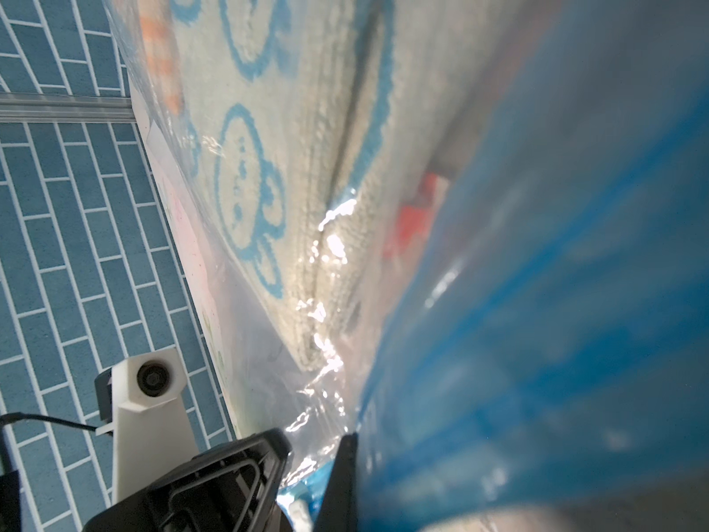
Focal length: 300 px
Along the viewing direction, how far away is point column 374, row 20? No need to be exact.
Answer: Roughly 6 cm.
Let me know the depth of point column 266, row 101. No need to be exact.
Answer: Estimated at 10 cm.
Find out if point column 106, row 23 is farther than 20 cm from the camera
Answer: yes
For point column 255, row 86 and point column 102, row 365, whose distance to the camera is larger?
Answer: The farther one is point column 102, row 365.
